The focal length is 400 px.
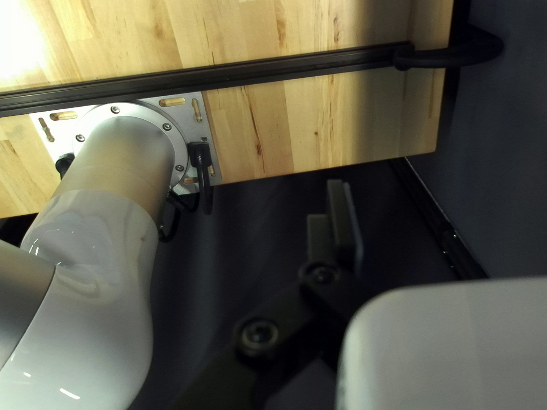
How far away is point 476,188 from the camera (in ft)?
1.812

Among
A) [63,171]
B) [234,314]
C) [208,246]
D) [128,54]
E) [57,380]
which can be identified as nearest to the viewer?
[57,380]

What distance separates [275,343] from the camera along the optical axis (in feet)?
0.298

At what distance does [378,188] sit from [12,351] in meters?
0.673

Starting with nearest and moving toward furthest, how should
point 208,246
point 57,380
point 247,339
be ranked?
point 247,339, point 57,380, point 208,246

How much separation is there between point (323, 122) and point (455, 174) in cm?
25.2

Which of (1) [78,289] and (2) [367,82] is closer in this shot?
(1) [78,289]

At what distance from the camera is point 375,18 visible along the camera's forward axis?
421mm

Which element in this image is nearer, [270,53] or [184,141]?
[270,53]

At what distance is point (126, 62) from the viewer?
17.02 inches

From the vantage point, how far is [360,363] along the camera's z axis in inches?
2.64

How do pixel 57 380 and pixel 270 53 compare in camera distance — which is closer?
pixel 57 380

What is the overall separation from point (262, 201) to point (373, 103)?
0.352 meters

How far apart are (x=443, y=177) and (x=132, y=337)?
0.534 metres

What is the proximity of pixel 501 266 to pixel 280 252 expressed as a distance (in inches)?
13.15

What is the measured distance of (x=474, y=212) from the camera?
0.566 meters

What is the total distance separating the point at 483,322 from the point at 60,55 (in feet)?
1.537

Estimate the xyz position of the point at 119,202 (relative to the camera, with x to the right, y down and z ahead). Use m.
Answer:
(-0.123, -0.002, 0.332)

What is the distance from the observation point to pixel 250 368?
0.291ft

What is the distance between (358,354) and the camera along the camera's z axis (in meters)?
0.069

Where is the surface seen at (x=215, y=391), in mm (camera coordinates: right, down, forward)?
(-12, 38, 83)

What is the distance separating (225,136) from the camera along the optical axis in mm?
487

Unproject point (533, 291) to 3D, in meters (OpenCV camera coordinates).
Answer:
(0.049, 0.016, 0.074)
